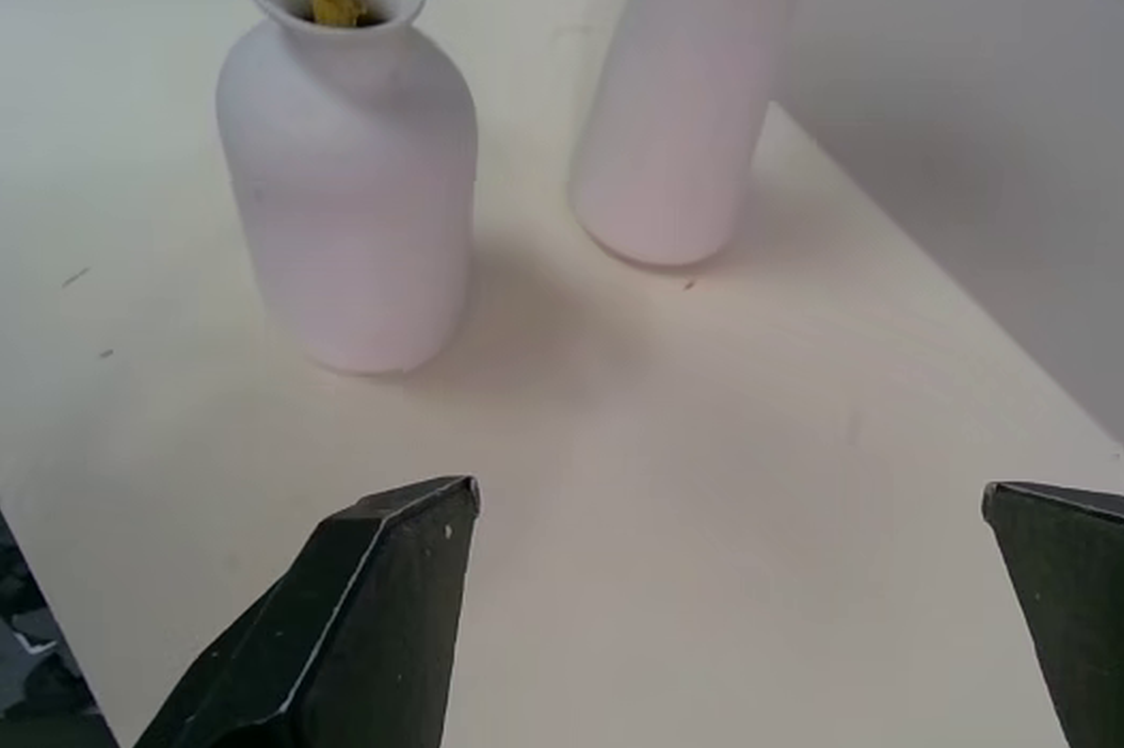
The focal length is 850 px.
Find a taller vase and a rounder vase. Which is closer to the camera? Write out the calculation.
Taller vase: pixel (681, 88), depth ≈ 33.8 cm
Rounder vase: pixel (352, 163), depth ≈ 24.5 cm
Compare the depths: 24.5 < 33.8
Closer: rounder vase
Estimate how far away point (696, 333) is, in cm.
39.1
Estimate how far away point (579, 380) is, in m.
0.359
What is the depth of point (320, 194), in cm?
25.1
